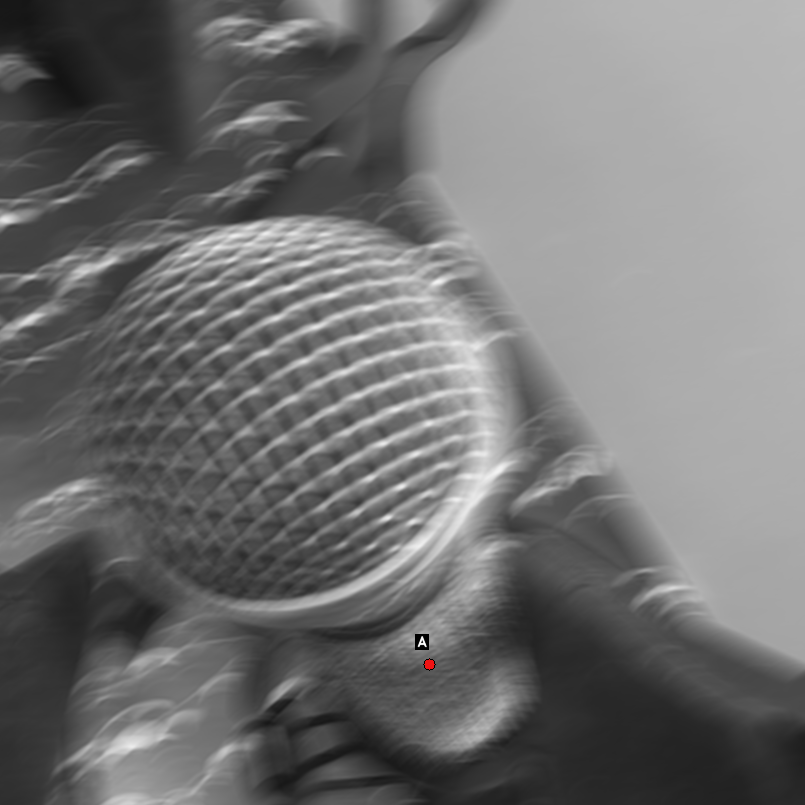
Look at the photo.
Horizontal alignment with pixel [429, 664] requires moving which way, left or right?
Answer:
right
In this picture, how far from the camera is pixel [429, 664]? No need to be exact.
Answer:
13cm
